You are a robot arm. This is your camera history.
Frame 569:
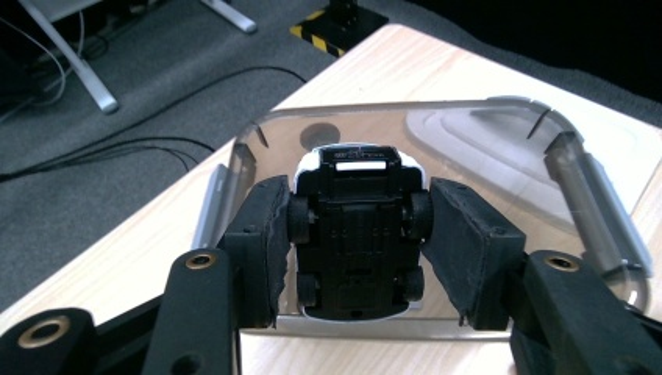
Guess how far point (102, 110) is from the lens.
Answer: 1438 mm
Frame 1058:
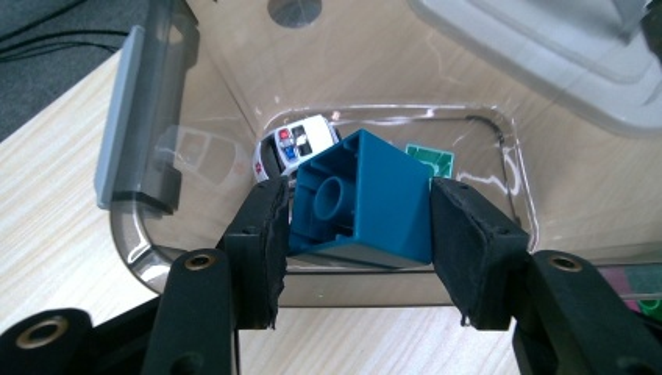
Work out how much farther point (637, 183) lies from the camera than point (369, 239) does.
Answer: 165 mm
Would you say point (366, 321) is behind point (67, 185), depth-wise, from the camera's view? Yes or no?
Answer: no
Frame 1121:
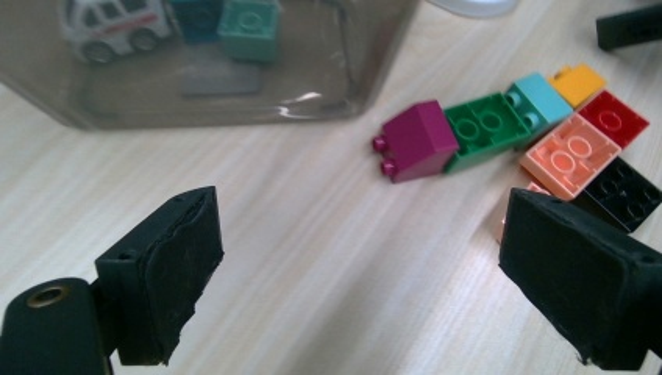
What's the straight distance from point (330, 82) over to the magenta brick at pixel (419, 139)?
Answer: 78 mm
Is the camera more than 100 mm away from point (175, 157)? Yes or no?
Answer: yes
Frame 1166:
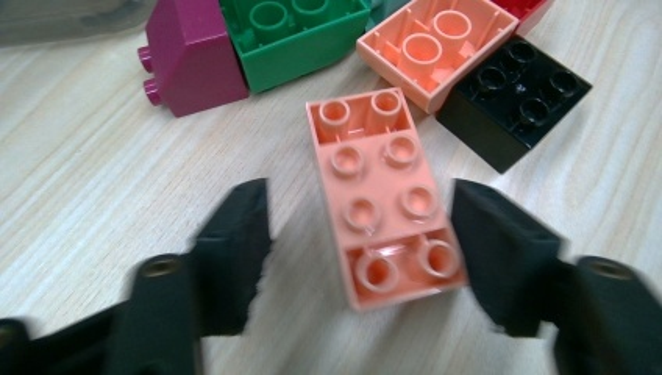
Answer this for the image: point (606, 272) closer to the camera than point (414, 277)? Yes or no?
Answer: yes
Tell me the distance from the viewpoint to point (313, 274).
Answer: 108 mm
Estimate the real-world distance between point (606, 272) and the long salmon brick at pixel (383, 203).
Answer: 51 mm
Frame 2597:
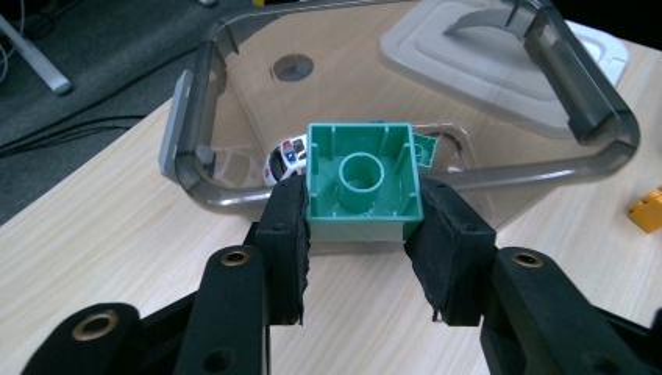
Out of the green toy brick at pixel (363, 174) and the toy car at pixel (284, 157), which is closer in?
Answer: the green toy brick
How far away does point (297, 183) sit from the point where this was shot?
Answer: 103 mm
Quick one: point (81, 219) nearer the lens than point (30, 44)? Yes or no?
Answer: yes
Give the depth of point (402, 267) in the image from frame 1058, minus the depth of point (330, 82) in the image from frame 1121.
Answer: -127 mm
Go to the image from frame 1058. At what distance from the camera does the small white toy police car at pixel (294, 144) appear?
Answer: 214 mm
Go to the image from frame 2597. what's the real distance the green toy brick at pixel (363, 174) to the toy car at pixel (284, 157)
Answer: 179 mm
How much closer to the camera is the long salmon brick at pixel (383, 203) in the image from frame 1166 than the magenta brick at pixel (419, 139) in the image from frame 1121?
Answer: 82 mm
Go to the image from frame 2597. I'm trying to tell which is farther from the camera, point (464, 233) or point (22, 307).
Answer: point (22, 307)
